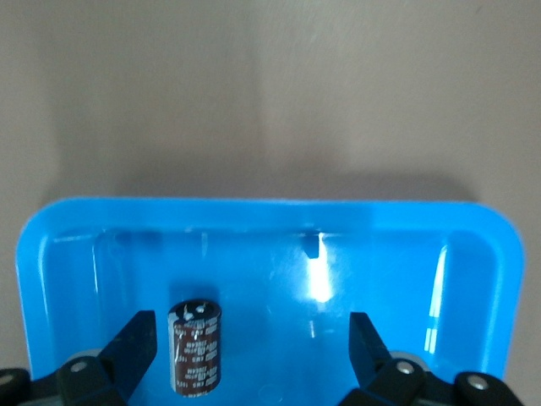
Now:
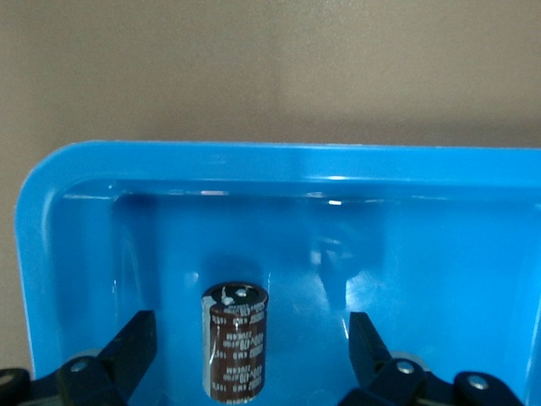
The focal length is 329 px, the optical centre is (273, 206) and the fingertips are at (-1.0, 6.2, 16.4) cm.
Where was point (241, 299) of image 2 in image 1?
[199, 315]
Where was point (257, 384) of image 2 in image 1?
[213, 381]
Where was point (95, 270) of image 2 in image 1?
[81, 292]
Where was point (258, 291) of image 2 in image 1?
[213, 307]
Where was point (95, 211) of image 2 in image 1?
[81, 246]
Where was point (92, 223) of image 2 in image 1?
[79, 256]
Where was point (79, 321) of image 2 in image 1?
[69, 332]
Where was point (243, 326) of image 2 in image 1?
[201, 336]
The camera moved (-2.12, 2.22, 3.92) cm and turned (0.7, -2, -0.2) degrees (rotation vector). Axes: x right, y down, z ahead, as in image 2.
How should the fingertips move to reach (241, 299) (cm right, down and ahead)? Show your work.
Match in image 1: (199, 315)
Lens distortion: small
Without the rotation = (199, 315) rotated by (-0.7, 2, 0.2) degrees = (210, 318)
Shift in x = 210 - 241 = -31 px
Pixels from centre = 210 - 273 = -63 px
Depth = (focal length * move right - pixels from centre * move ahead) / shift = (329 * (-2.12) - (-63) * 3.92) / (-31) = (-697.48 - (-246.96)) / (-31) = -450.52 / (-31) = 14.5 cm
Right of the camera = (x - centre x) * depth / focal length = (241 - 273) * 14.5 / 329 = -1.4 cm
Down from the camera = (y - centre y) * depth / focal length = (299 - 206) * 14.5 / 329 = 4.1 cm
From the fingertips = (right, down, depth) - fingertips = (-1.4, 4.1, 14.5) - (-1.0, 6.2, 16.4) = (-0.4, -2.1, -1.9) cm
Would closing now pinch that exact spot? no
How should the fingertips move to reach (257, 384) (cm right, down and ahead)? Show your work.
Match in image 1: (213, 381)
Lens distortion: small
Without the rotation = (213, 381) rotated by (-0.7, 2, 0.2) degrees = (224, 385)
Shift in x = 224 - 257 = -33 px
Pixels from centre = 224 - 273 = -49 px
Depth = (focal length * move right - pixels from centre * move ahead) / shift = (329 * (-2.12) - (-49) * 3.92) / (-33) = (-697.48 - (-192.08)) / (-33) = -505.4 / (-33) = 15.3 cm
Right of the camera = (x - centre x) * depth / focal length = (257 - 273) * 15.3 / 329 = -0.7 cm
Down from the camera = (y - centre y) * depth / focal length = (384 - 206) * 15.3 / 329 = 8.3 cm
From the fingertips = (right, down, depth) - fingertips = (-0.7, 8.3, 15.3) - (-1.0, 6.2, 16.4) = (0.3, 2.1, -1.1) cm
Would closing now pinch that exact spot? no
